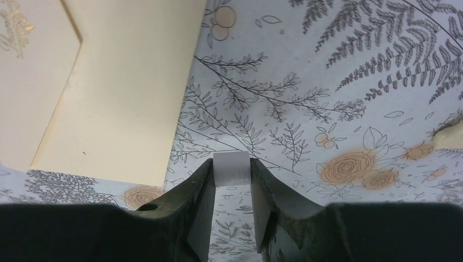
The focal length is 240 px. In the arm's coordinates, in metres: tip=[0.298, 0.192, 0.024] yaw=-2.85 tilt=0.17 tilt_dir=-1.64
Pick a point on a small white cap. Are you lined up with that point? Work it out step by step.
Small white cap: pixel (230, 171)
Spot straight below the gripper: (232, 162)
Offset right in the image ≈ -0.001 m
Offset up in the image ≈ 0.007 m (measured parallel to the ground, though from here the point appears below the landing spot)
Image right, in the arm's axes = (cos(yaw), sin(yaw)) = (cos(-2.85), sin(-2.85)) = (-0.958, -0.287)
Image up, in the arm's axes = (-sin(yaw), cos(yaw)) = (0.287, -0.958)
Move = offset right × image right + offset up × image up = -0.001 × (-0.958, -0.287) + 0.007 × (0.287, -0.958) = (0.003, -0.006) m
New position = tip + move = (0.298, 0.192) + (0.003, -0.006) = (0.301, 0.186) m
Length of the move = √(0.003² + (-0.006)²) = 0.007 m
Lined up (within 0.02 m)? 0.007 < 0.02, so yes
